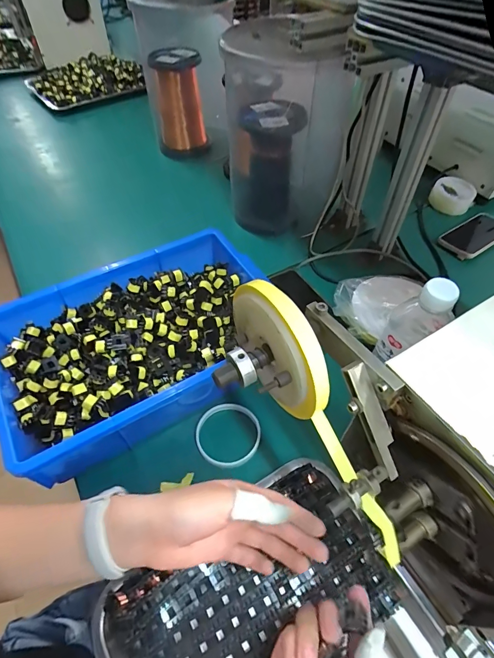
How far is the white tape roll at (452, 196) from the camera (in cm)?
77.1
